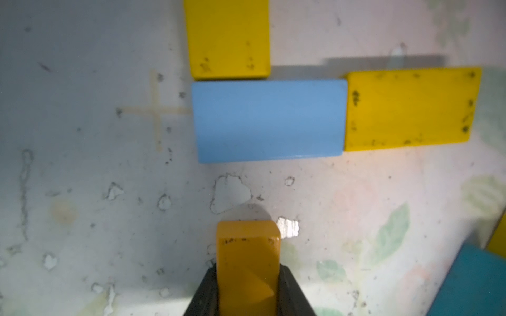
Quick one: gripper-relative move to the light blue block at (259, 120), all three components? 0.4 cm to the right, then 7.3 cm up, then 0.5 cm forward
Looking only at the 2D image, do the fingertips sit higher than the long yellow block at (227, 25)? No
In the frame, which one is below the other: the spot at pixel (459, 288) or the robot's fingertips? The spot at pixel (459, 288)
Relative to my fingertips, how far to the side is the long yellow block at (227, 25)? 0.7 cm to the left
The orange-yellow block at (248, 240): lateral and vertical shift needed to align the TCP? 0.0 cm to the right, then 2.8 cm up
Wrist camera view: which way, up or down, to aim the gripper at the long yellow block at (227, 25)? Up
